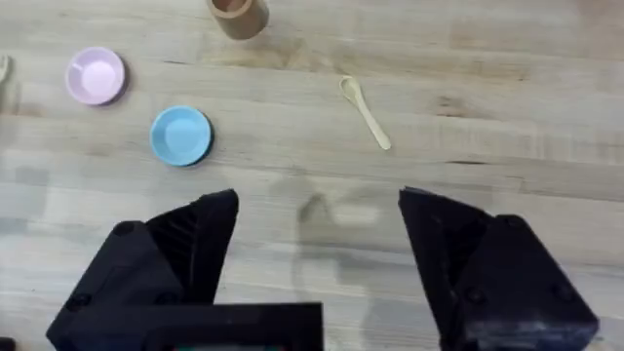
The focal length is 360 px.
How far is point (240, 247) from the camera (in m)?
0.46
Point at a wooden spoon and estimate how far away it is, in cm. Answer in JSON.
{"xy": [366, 111], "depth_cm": 46.1}
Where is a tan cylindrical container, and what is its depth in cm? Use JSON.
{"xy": [239, 16], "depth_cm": 42.7}
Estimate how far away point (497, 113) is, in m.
0.46
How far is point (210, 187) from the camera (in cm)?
46.3
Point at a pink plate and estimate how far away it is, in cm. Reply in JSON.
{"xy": [96, 75], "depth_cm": 47.9}
